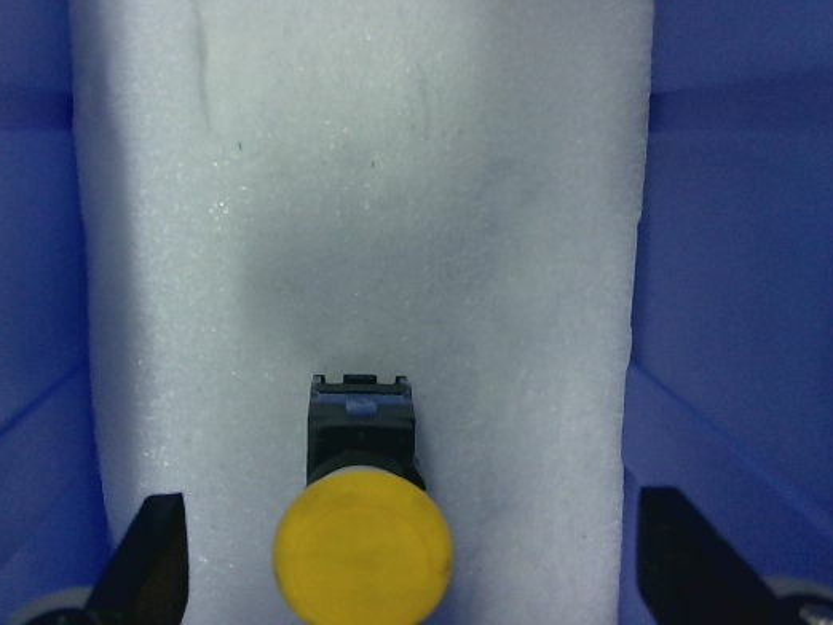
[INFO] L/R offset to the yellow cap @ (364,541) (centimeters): 1 to the left
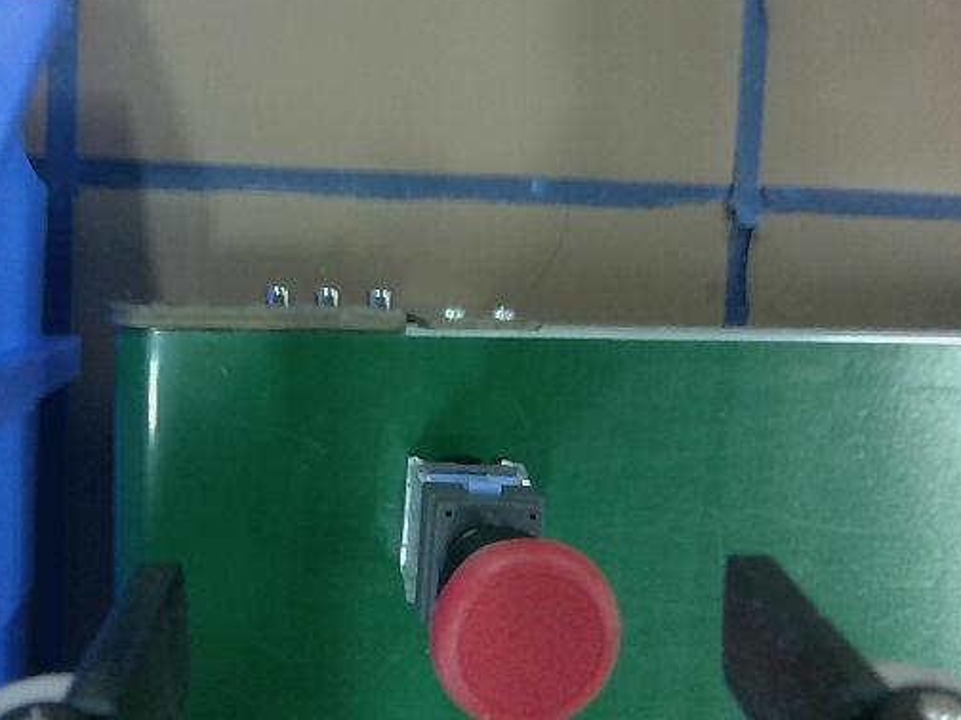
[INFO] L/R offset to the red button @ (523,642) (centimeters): 2 to the right
